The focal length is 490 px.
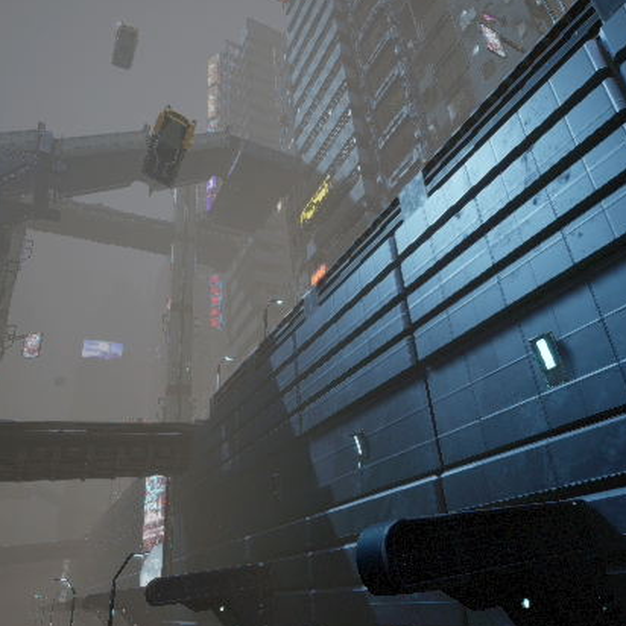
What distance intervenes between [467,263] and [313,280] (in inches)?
1168

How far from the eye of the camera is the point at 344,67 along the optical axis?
3974 cm

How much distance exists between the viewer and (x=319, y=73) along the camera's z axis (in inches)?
1775

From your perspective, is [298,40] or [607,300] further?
[298,40]

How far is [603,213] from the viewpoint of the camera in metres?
6.99

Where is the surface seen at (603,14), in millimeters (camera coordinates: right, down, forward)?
(5079, -5215, 7962)

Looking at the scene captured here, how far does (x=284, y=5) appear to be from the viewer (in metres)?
56.4

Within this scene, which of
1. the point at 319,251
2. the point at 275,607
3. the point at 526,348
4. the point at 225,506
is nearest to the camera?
the point at 526,348

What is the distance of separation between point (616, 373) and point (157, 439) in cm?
2361

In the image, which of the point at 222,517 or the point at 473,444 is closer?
the point at 473,444

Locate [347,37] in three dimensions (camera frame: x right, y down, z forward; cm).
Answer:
(314, -2398, 4263)

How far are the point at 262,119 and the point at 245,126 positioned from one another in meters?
2.70

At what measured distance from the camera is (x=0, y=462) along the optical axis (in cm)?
2333

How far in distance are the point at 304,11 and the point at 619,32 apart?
5048cm

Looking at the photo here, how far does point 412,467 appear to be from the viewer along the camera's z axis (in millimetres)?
10594

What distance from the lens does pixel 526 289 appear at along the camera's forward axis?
8.14 metres

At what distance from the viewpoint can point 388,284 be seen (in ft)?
39.8

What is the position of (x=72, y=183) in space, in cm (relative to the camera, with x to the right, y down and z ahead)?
(-1789, -977, 3964)

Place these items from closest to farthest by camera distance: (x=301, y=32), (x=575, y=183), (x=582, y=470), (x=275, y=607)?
(x=582, y=470) < (x=575, y=183) < (x=275, y=607) < (x=301, y=32)

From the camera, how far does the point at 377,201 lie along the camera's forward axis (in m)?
34.5

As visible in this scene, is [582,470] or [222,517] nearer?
[582,470]

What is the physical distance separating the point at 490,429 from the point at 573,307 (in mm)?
2753

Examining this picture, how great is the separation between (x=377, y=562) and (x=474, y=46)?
32.8m
